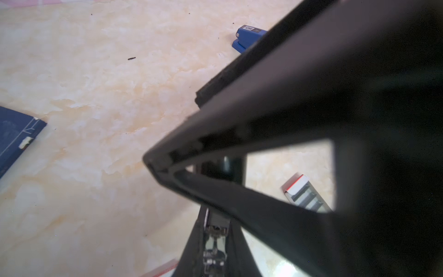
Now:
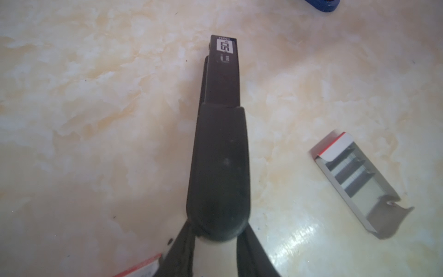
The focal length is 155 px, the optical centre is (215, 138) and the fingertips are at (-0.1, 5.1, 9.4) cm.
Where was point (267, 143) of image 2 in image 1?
[252, 181]
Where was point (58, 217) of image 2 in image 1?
[104, 236]
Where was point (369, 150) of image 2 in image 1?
[320, 187]
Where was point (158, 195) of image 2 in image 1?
[177, 218]
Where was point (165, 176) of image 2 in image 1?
[182, 205]
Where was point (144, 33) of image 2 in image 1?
[168, 100]
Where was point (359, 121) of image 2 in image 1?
[313, 166]
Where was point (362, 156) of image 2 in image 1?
[315, 191]
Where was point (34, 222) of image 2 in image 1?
[87, 240]
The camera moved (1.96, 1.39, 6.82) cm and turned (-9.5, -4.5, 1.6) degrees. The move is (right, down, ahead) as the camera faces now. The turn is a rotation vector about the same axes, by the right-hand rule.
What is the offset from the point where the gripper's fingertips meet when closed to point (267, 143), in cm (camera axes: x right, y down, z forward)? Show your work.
Same point in image 1: (252, 181)
Lens distortion: small, but non-square pixels can throw off triangulation
Estimated depth ≈ 14.8 cm
Right of the camera = (x − centre x) × depth / focal length = (267 − 215) × 14.8 / 155 = 5.0 cm
Down from the camera = (y − centre y) × depth / focal length = (143 − 138) × 14.8 / 155 = 0.5 cm
Offset = (right, down, depth) − fingertips = (5.0, 0.5, 14.8) − (-0.1, 5.1, 9.4) = (5.1, -4.6, 5.4) cm
Would the fingertips close on that exact spot? no
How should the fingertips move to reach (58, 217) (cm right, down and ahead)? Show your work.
Same point in image 1: (104, 236)
Lens distortion: small
With the camera's turn undone = (104, 236) rotated by (9.5, 4.5, -1.6) degrees = (132, 202)
Disparity in x = 132 − 58 = 74 px
Pixels from centre = 132 − 215 = -83 px
Depth = (focal length × move right − pixels from centre × move ahead) / disparity = (155 × 1.96 − (-83) × 6.82) / 74 = (303.8 − (-566.06)) / 74 = 869.86 / 74 = 11.8 cm
Right of the camera ≈ -12.1 cm
Down from the camera ≈ 5.6 cm
Offset = (right, down, depth) − fingertips = (-12.1, 5.6, 11.8) − (-0.1, 5.1, 9.4) = (-12.0, 0.5, 2.4) cm
Would the fingertips close on that exact spot? no
